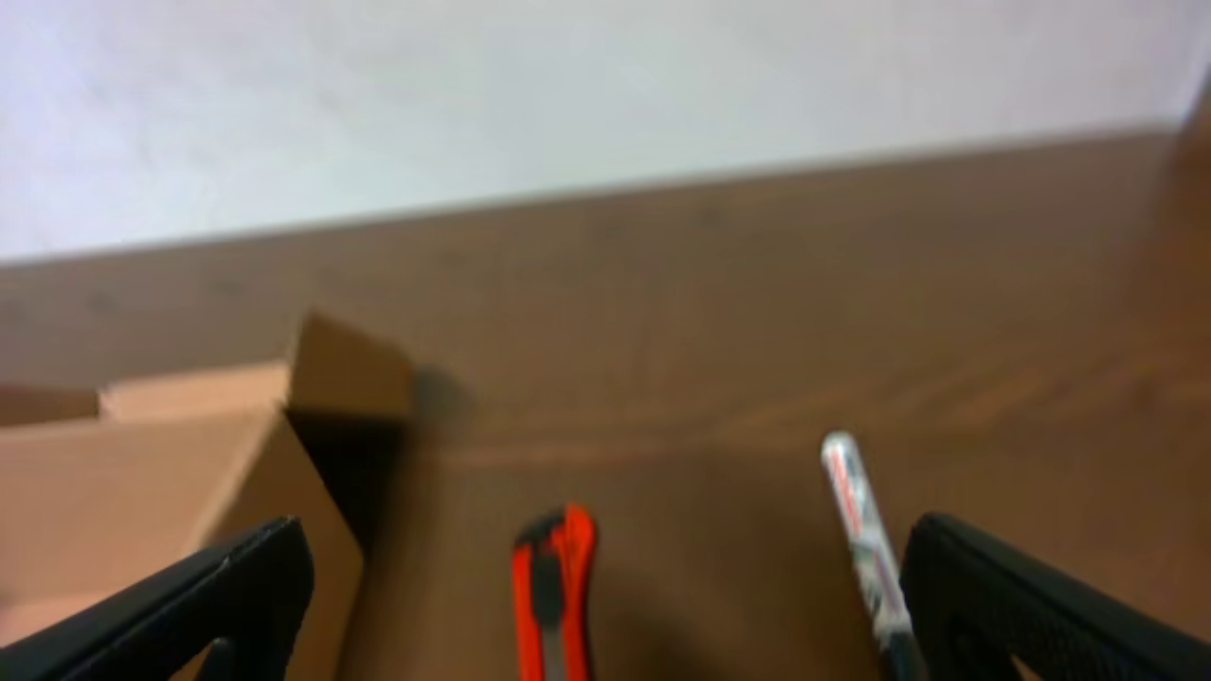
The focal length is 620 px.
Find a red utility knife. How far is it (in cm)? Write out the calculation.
Location: (553, 547)
Edge pixels: (515, 593), (585, 593)
Span in the image = 585 - 515 = 70 px
True span ≈ 3.0 cm
Depth = focal length · true span / span in the image = 620 · 3.0 / 70 = 26.6 cm
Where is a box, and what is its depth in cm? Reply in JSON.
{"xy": [157, 462], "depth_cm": 24.4}
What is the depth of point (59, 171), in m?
0.57
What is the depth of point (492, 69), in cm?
53.0
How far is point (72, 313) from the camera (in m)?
0.52
